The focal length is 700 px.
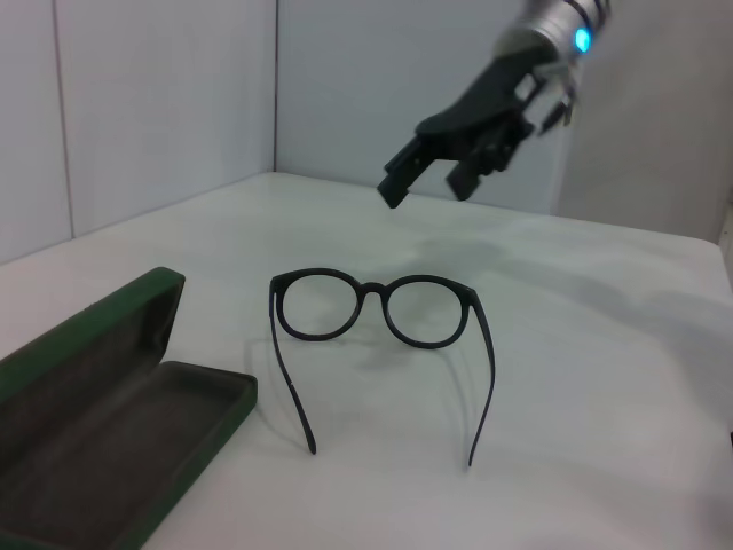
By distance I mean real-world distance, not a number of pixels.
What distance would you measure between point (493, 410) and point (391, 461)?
8.7 centimetres

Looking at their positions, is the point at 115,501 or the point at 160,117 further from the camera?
the point at 160,117

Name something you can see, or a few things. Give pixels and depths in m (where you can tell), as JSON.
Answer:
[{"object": "case", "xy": [104, 425], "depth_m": 0.374}, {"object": "glasses", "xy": [372, 288]}]

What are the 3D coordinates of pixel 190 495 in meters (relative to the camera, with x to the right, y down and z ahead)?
(-0.082, 0.106, 0.342)

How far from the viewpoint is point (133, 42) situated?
0.69 metres

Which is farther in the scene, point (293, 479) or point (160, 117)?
point (160, 117)

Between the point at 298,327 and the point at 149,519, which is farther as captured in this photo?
the point at 298,327

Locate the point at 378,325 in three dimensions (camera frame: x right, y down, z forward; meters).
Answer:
(0.015, 0.037, 0.537)

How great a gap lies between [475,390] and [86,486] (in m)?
0.24

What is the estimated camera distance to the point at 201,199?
83.4cm

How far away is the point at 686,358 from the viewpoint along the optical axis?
51.9 cm

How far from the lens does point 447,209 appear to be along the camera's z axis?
34.35 inches

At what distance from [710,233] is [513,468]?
1627mm

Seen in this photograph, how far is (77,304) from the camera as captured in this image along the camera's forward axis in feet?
1.76

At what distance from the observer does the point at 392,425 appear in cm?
41.0

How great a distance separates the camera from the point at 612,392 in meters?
0.46

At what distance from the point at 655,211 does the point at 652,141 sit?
179 millimetres

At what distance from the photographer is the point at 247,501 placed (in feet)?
1.12
